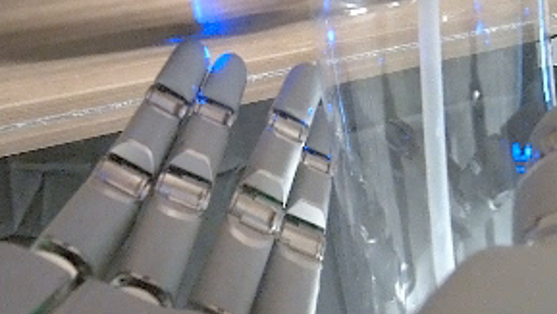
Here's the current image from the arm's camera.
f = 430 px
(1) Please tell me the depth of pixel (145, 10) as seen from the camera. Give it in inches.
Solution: 5.0 in.
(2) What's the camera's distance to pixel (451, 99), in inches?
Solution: 5.1 in.
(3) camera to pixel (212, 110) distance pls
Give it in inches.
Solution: 5.1 in.
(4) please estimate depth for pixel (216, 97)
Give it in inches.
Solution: 5.2 in.
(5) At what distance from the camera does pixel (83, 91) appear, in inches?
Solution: 8.8 in.
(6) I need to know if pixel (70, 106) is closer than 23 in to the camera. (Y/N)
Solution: Y.
